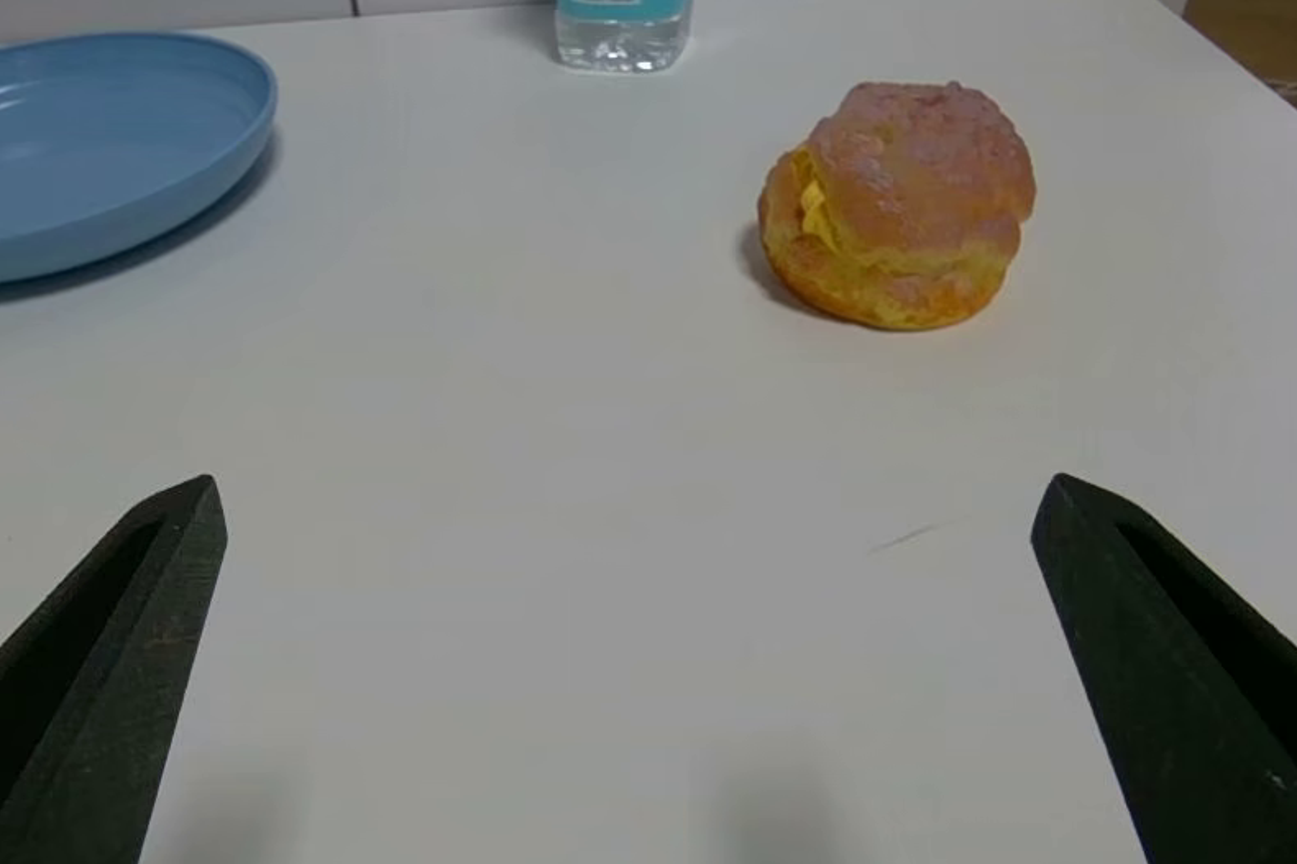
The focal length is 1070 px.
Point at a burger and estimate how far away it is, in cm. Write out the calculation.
Location: (902, 204)
Opposite edges: (759, 206), (1033, 206)
Size in pixels = 1033 - 759 = 274 px
Physical size ~ 7.8 cm
Depth = focal length * physical size / size in pixels = 1070 * 7.8 / 274 = 30.5 cm
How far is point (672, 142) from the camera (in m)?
0.43
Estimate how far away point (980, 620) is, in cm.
24.1
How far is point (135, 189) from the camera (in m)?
0.43
